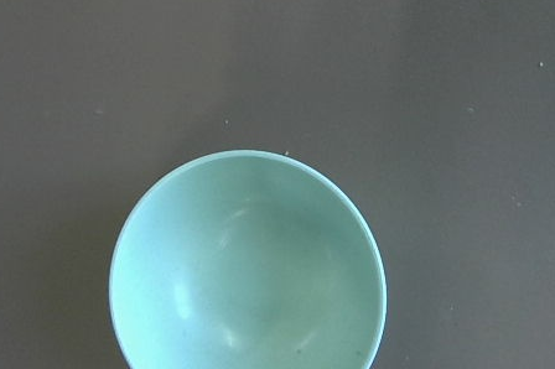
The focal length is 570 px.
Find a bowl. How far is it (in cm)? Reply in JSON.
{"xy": [249, 281], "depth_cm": 32.5}
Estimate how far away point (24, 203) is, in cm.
35.4
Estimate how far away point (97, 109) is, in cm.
34.8
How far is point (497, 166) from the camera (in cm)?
30.5
